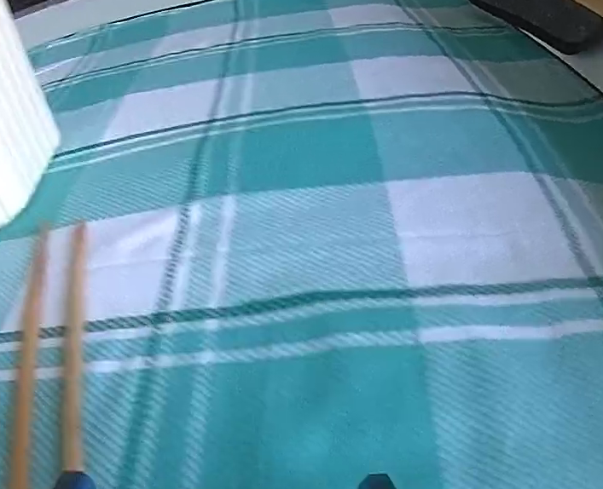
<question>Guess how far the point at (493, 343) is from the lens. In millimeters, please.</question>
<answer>Around 173 mm.</answer>
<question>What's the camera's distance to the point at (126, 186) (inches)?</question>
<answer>About 11.0 in from the camera.</answer>
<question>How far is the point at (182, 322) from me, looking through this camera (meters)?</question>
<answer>Its depth is about 0.198 m.</answer>
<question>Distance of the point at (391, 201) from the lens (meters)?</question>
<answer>The camera is 0.242 m from the point at (391, 201).</answer>
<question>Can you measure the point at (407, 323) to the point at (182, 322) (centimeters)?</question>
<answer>About 8.5 cm apart.</answer>
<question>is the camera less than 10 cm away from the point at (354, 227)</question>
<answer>No.</answer>
